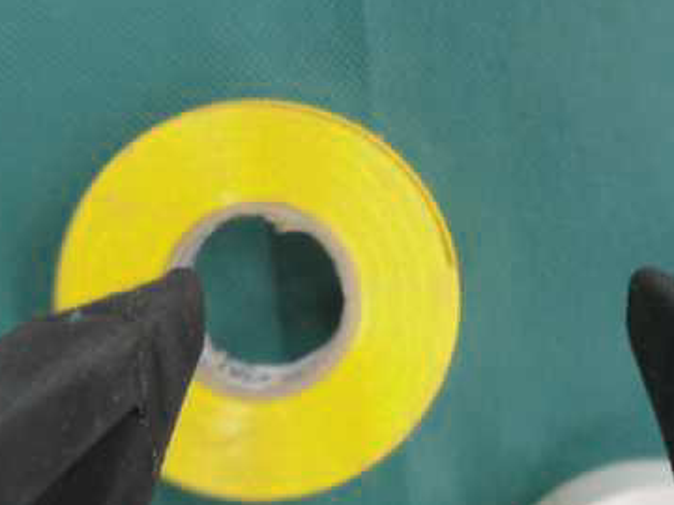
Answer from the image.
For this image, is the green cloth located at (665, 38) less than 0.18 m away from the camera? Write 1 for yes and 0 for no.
0
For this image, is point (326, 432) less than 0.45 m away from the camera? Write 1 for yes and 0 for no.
1
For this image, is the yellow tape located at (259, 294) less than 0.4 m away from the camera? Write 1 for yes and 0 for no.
1
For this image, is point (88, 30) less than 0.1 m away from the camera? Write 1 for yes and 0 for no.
0
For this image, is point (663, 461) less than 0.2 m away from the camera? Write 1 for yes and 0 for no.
0
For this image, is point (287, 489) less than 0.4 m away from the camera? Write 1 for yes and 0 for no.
1
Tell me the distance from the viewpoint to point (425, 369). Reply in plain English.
Estimated at 0.224 m.
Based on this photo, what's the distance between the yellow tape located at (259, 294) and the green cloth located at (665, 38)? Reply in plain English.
Roughly 0.098 m.
